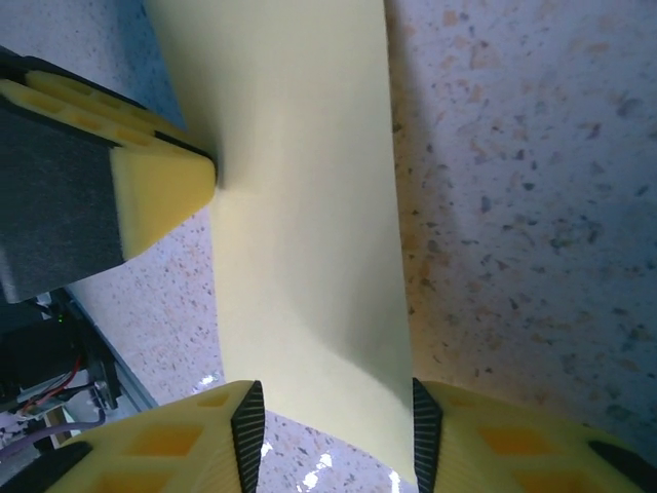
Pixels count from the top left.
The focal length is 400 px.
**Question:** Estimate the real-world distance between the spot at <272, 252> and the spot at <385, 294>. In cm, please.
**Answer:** 4.8

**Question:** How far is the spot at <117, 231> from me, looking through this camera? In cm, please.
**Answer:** 11.8

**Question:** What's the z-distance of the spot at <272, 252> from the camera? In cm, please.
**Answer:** 13.6

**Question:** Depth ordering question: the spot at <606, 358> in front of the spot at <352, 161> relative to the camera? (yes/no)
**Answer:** Yes.

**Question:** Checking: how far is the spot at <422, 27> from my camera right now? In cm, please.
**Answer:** 7.9

